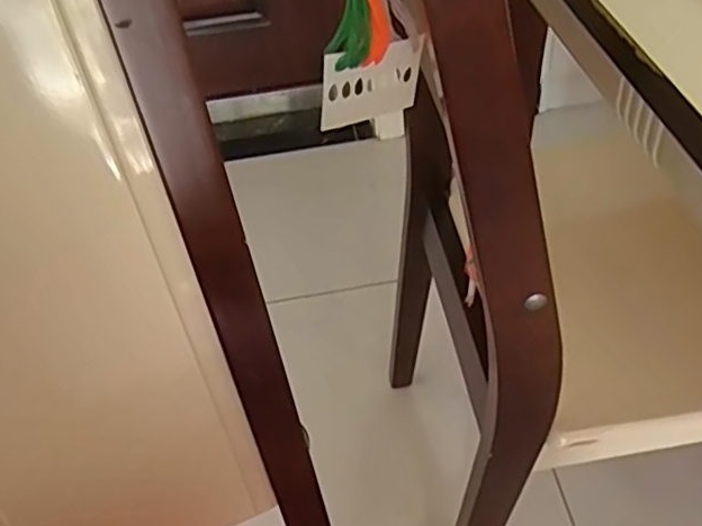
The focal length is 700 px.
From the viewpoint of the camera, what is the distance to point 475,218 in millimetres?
382

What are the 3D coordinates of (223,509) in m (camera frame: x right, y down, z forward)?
(-0.072, 0.140, 0.401)

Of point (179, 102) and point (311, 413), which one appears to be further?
point (311, 413)

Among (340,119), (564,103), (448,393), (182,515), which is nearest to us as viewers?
(182,515)

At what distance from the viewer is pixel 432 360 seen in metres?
1.124

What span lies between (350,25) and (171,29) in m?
0.249

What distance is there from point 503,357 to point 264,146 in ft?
4.226

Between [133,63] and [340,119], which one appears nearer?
[133,63]

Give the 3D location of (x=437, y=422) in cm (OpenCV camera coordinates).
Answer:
(14.1, 26.0, 113.9)

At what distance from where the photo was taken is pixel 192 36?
1.492m

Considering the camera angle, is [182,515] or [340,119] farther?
[340,119]

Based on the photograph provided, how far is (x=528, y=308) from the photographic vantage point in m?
0.450

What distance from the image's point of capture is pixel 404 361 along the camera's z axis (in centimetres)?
104.0

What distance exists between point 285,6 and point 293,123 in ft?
0.881

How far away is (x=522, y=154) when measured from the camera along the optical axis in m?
0.355

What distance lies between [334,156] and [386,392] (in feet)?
1.866

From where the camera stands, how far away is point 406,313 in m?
0.970

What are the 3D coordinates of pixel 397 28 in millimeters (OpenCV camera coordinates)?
(34, -168, 502)

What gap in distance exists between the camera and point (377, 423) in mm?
1133

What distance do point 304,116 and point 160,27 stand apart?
57.90 inches

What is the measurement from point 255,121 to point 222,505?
1.346m

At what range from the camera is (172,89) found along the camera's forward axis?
0.884ft

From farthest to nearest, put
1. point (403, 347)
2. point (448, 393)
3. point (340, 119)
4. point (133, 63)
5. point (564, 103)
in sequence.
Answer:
1. point (564, 103)
2. point (448, 393)
3. point (403, 347)
4. point (340, 119)
5. point (133, 63)
